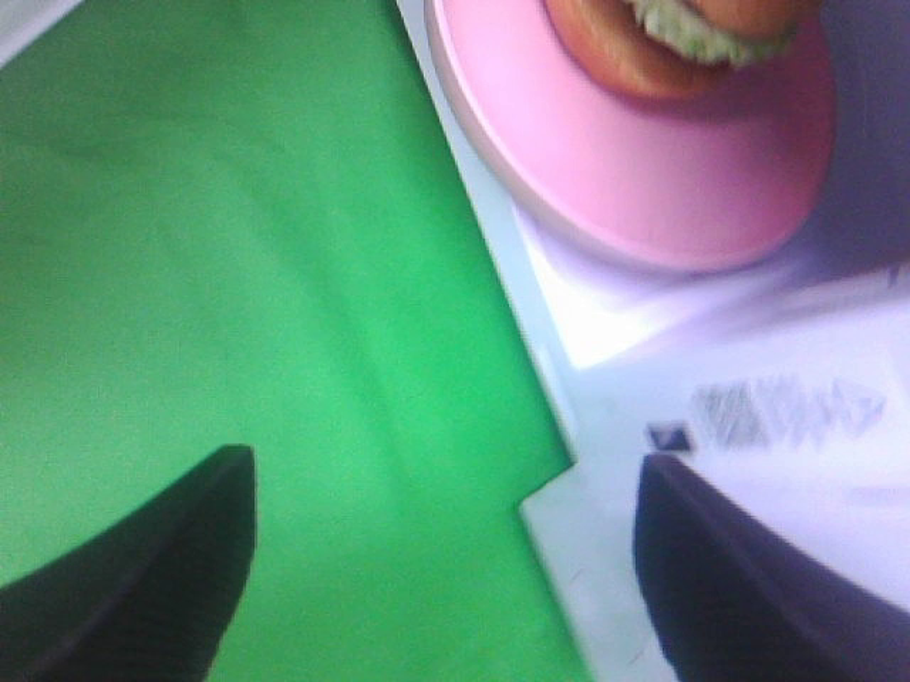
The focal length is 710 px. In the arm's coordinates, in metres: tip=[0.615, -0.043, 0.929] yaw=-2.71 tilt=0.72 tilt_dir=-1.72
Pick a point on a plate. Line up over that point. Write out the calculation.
Plate: at (656, 169)
Where the gripper would land: (249, 482)
Error right in the image ≈ 0.149 m
Error up in the image ≈ 0.131 m
Image right, in the arm's axes = (cos(yaw), sin(yaw)) = (cos(-2.71), sin(-2.71)) = (-0.908, -0.418)
Image up, in the arm's axes = (-sin(yaw), cos(yaw)) = (0.418, -0.908)
Move = error right · image right + error up · image up = 0.149 · (-0.908, -0.418) + 0.131 · (0.418, -0.908) = (-0.081, -0.181) m
Goal = tip + move = (0.615, -0.043) + (-0.081, -0.181) = (0.534, -0.224) m
Length of the move = √((-0.081)² + (-0.181)²) = 0.198 m
Lined up before the move (within 0.02 m)? 0.198 ≥ 0.02, so no
